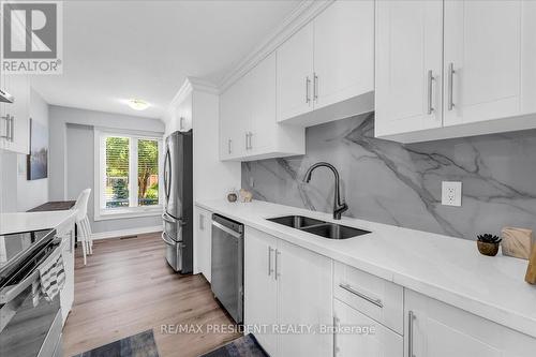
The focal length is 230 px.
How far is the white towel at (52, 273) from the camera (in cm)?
115.7
